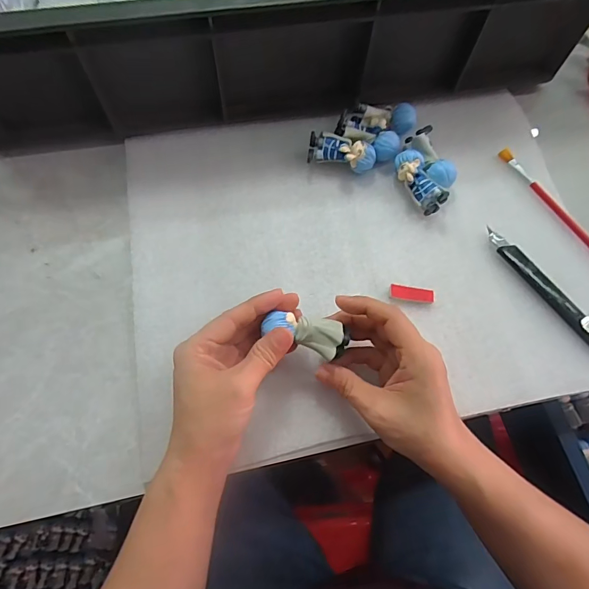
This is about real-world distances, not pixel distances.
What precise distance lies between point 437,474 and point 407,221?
218mm

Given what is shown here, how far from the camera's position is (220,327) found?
0.916 feet

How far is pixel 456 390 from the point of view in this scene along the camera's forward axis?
332mm

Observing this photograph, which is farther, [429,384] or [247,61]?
[247,61]

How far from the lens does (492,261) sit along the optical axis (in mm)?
373

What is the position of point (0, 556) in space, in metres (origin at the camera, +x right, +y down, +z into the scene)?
(-0.606, 0.542, 0.855)

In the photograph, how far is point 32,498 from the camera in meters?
0.288

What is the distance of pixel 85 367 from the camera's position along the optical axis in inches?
12.95

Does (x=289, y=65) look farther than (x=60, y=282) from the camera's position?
Yes

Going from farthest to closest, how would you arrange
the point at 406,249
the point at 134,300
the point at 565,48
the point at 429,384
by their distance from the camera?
the point at 565,48 > the point at 406,249 > the point at 134,300 > the point at 429,384

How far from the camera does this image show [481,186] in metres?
0.400

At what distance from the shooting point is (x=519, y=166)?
40.7 centimetres

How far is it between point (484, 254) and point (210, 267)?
0.246m

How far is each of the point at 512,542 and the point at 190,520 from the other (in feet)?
0.699

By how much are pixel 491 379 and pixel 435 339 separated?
5.3 centimetres

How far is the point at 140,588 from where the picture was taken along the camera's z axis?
0.237 meters

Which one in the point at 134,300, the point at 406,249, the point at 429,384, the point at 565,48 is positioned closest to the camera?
the point at 429,384

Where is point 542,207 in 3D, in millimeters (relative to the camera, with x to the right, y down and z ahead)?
(240, -84, 400)

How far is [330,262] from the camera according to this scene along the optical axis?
1.203ft

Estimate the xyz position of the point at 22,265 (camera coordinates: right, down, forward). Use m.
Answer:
(-0.232, -0.025, 0.353)

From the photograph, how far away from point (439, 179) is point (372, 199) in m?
0.062

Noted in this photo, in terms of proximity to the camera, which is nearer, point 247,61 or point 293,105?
point 247,61

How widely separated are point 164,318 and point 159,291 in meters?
0.024
